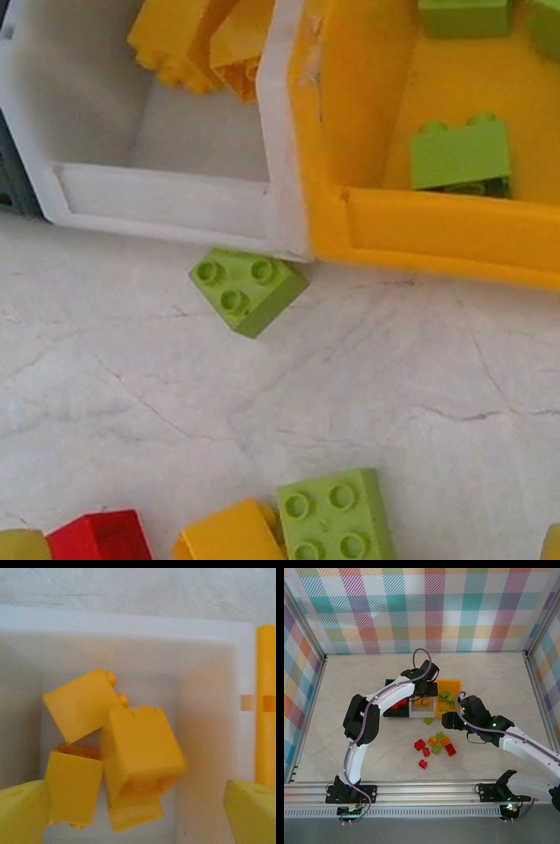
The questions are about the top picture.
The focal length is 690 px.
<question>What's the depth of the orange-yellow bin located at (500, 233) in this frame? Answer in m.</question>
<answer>0.202 m</answer>
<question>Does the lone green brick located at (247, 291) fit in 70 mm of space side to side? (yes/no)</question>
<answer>yes</answer>
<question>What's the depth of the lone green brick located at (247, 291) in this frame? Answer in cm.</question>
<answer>25.6 cm</answer>
